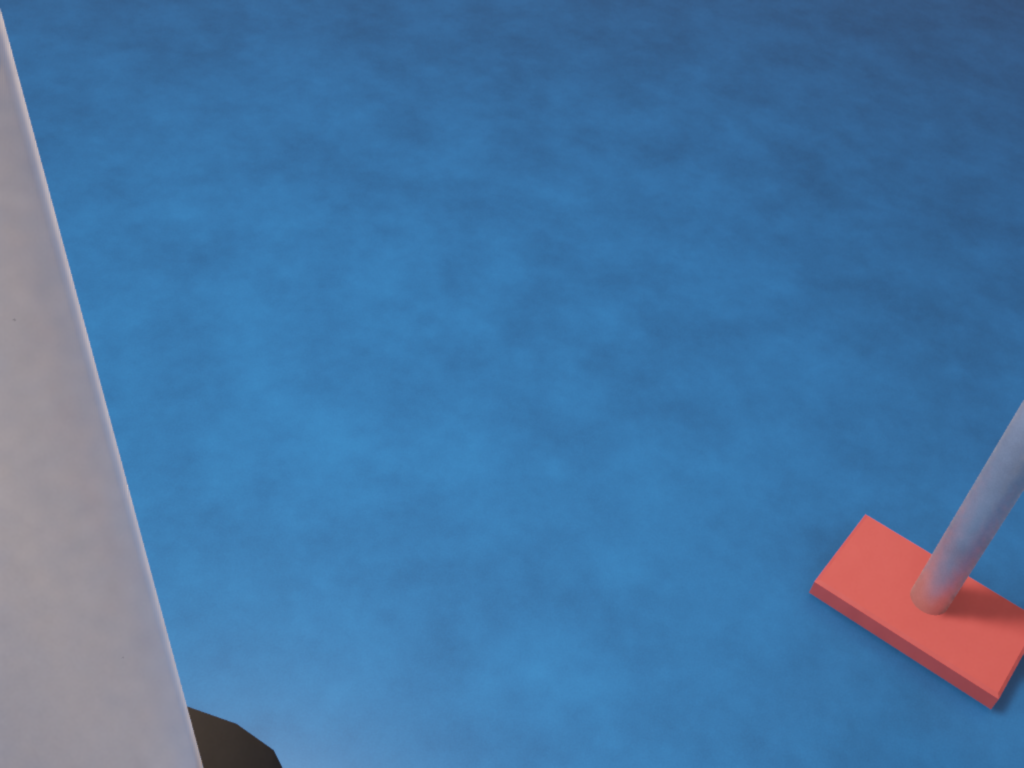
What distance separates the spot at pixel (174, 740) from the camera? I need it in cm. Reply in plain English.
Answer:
The spot at pixel (174, 740) sits about 35.1 cm away.
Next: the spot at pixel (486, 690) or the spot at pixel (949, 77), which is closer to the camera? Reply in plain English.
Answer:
Pretty sure it's the spot at pixel (486, 690).
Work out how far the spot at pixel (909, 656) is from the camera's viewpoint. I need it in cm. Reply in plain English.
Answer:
I'd estimate 69.6 cm.
